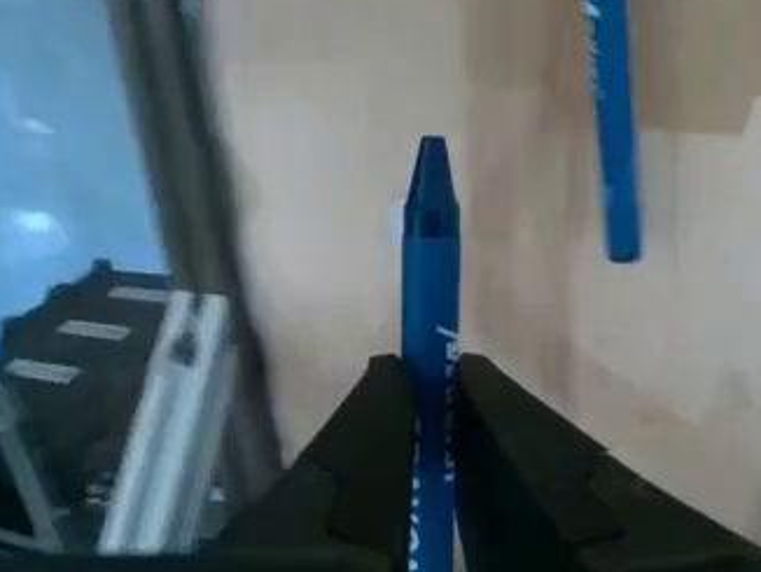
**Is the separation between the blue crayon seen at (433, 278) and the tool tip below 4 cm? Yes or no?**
yes

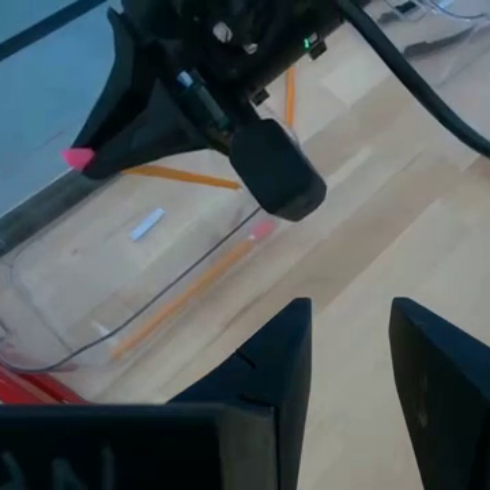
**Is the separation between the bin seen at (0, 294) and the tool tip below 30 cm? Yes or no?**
no

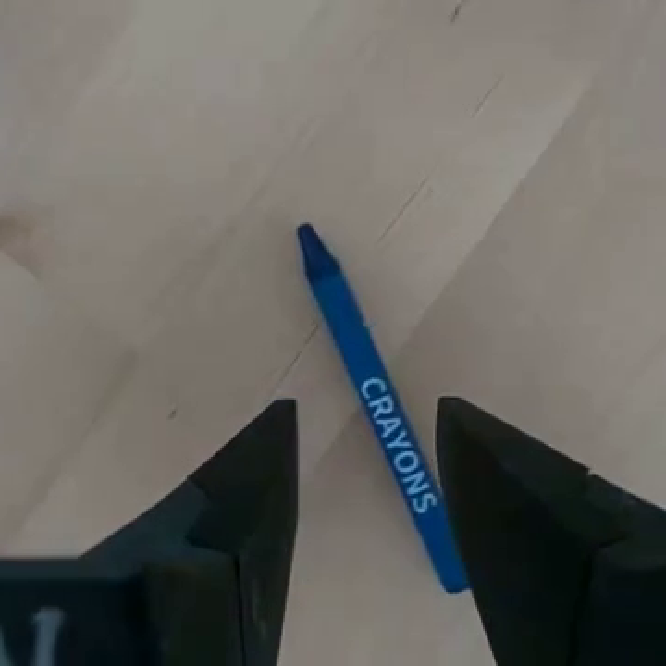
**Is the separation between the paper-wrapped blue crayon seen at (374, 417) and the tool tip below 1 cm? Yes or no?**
no

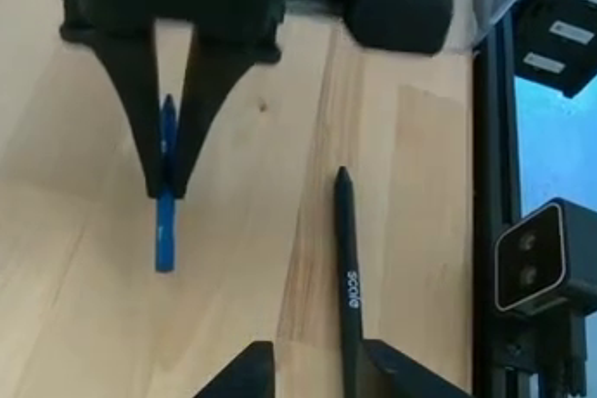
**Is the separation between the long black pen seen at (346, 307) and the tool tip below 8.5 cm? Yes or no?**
no

